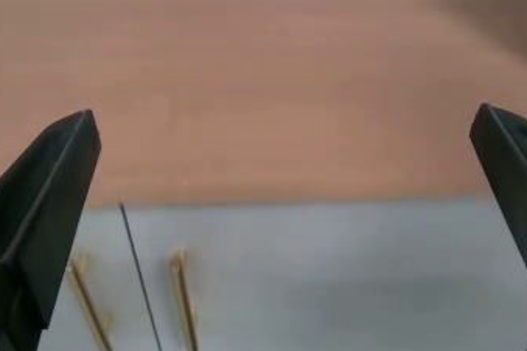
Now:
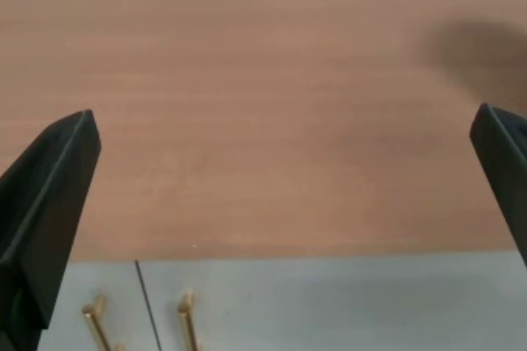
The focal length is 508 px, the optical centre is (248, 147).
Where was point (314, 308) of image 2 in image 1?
[319, 265]
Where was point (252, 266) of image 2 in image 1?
[250, 210]
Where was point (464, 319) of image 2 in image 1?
[482, 280]
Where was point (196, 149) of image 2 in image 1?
[189, 92]
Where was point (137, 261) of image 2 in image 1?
[122, 205]
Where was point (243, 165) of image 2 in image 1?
[240, 107]
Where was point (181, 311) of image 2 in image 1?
[172, 265]
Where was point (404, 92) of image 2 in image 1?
[415, 37]
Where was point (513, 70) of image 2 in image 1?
out of view
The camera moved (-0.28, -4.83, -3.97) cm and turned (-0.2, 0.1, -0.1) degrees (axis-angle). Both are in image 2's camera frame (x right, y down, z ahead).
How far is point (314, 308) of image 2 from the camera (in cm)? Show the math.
Same point in image 1: (319, 265)
Lens distortion: small
Without the rotation = (319, 265) rotated by (0.2, -0.1, 0.1) degrees = (318, 263)
Parallax in y = 263 - 308 = -45 px
Pixels from centre = 263 - 147 = 116 px
Depth = (focal length · move down - pixels from centre · move ahead) / parallax = (508 · (-4.83) - 116 · (-3.97)) / (-45) = (-2453.64 - (-460.52)) / (-45) = -1993.12 / (-45) = 44.3 cm
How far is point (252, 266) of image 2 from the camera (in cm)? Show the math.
Same point in image 1: (250, 210)
Lens distortion: small
Without the rotation = (250, 210) rotated by (0.2, -0.1, 0.1) degrees = (249, 208)
Parallax in y = 208 - 266 = -58 px
Pixels from centre = 208 - 147 = 61 px
Depth = (focal length · move down - pixels from centre · move ahead) / parallax = (508 · (-4.83) - 61 · (-3.97)) / (-58) = (-2453.64 - (-242.17)) / (-58) = -2211.47 / (-58) = 38.1 cm
